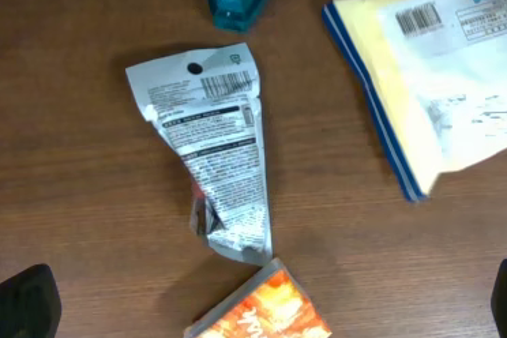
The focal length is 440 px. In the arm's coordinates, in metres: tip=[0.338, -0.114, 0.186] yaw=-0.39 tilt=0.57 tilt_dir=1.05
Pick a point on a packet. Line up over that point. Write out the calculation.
Packet: pixel (194, 86)
Spot straight below the gripper: (254, 216)
Gap right in the picture ≈ -0.037 m
Gap up in the picture ≈ 0.077 m
Picture right, in the arm's axes = (cos(yaw), sin(yaw)) = (cos(-0.39), sin(-0.39)) = (0.925, -0.380)
Picture up, in the arm's axes = (-sin(yaw), cos(yaw)) = (0.380, 0.925)
Move = gap right · picture right + gap up · picture up = -0.037 · (0.925, -0.380) + 0.077 · (0.380, 0.925) = (-0.005, 0.085) m
New position = tip + move = (0.338, -0.114) + (-0.005, 0.085) = (0.333, -0.029) m
Length of the move = √((-0.005)² + 0.085²) = 0.085 m
Lined up before the move (within 0.02 m)? 0.085 ≥ 0.02, so no
